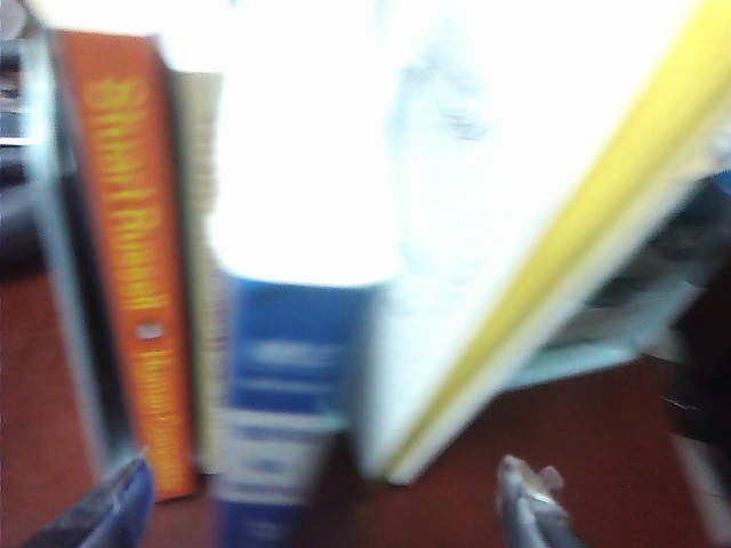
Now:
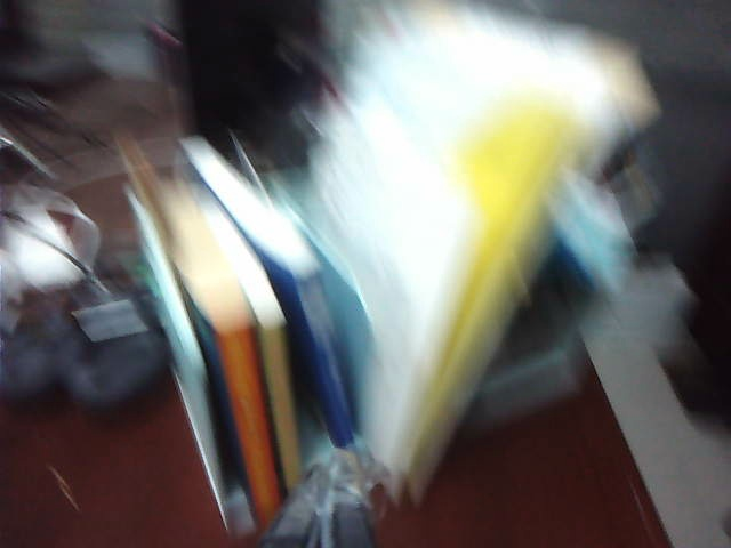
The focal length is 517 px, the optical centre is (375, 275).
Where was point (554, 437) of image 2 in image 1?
[593, 397]
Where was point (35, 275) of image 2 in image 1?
out of view
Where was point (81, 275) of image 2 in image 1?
out of view
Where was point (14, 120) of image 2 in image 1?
out of view
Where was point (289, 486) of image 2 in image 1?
[209, 399]
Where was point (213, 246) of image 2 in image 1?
out of view
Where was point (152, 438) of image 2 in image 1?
[22, 289]
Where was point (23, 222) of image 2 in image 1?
out of view
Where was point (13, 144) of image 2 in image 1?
out of view
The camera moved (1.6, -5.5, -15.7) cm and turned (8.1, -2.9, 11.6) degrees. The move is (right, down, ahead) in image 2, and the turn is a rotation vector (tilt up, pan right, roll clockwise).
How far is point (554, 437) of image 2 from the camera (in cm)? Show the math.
Match in image 1: (593, 397)
Lens distortion: small
Without the rotation = (593, 397) rotated by (-8.1, 2.9, -11.6) degrees = (663, 428)
Disparity in x = 663 - 554 = 109 px
Pixels from centre = 663 - 375 = 288 px
Depth = (focal length * move right - pixels from centre * move ahead) / disparity = (517 * 1.6 - 288 * (-15.7)) / 109 = (827.2 - (-4521.6)) / 109 = 5348.8 / 109 = 49.1 cm
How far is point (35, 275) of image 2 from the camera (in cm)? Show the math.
Match in image 1: out of view, so can't triangulate
Depth ≈ 66.0 cm
